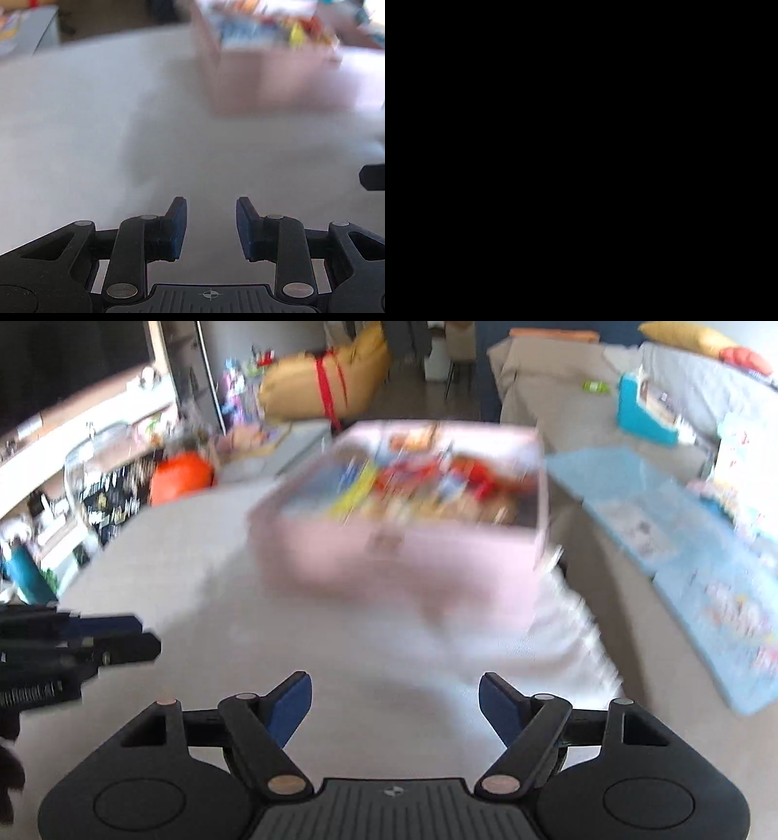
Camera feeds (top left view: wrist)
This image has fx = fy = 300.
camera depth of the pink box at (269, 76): 0.25 metres
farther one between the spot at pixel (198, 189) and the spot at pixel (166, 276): the spot at pixel (198, 189)
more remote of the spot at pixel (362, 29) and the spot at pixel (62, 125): the spot at pixel (362, 29)
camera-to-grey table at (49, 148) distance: 0.23 metres
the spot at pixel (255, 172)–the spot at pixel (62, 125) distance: 0.17 metres
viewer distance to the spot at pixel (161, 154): 0.23 metres
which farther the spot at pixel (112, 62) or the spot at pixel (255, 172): the spot at pixel (112, 62)
